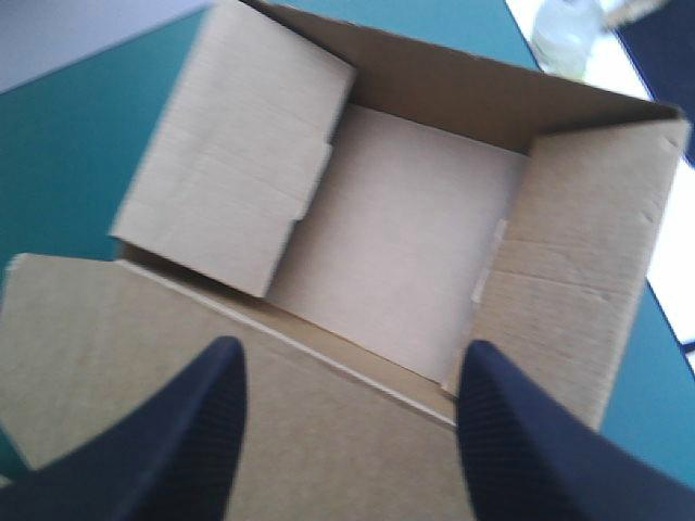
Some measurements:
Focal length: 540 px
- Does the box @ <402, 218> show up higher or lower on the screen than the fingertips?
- Higher
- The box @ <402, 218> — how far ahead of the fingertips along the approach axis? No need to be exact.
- 29cm
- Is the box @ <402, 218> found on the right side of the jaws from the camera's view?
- Yes
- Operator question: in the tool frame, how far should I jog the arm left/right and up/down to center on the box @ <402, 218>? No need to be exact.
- 4cm to the right, 6cm down
